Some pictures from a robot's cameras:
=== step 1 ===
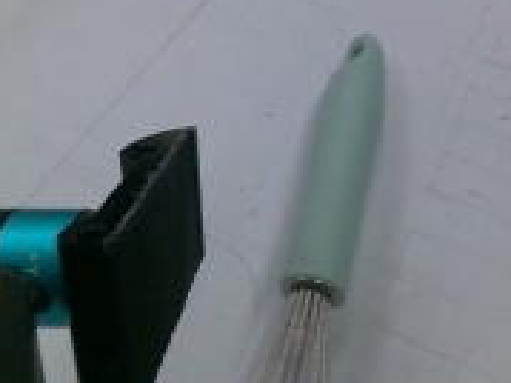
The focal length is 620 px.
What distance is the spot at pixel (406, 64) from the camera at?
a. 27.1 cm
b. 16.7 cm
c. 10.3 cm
a. 27.1 cm
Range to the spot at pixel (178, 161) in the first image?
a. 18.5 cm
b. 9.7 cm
b. 9.7 cm
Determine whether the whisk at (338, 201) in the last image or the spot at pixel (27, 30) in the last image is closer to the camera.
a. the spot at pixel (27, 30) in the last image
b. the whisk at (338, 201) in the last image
b. the whisk at (338, 201) in the last image
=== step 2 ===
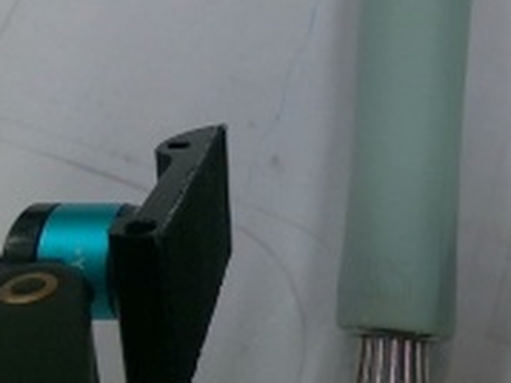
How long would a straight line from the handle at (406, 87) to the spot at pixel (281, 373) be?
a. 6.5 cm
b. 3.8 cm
a. 6.5 cm
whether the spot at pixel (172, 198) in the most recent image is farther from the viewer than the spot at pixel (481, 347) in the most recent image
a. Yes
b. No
b. No
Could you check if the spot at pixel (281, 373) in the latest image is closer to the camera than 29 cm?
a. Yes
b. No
a. Yes
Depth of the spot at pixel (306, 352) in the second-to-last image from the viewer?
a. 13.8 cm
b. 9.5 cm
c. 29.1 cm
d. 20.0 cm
d. 20.0 cm
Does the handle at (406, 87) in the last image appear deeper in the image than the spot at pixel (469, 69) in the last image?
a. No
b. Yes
a. No
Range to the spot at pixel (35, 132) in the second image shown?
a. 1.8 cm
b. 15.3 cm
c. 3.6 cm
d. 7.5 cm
b. 15.3 cm
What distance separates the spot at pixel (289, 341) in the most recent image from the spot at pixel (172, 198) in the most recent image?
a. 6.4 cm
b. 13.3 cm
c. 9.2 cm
a. 6.4 cm
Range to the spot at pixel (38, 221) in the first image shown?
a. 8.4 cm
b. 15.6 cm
a. 8.4 cm
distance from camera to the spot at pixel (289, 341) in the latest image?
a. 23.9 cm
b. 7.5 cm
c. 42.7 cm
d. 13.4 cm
d. 13.4 cm
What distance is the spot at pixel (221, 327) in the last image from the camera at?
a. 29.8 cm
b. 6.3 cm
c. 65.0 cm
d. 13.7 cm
d. 13.7 cm
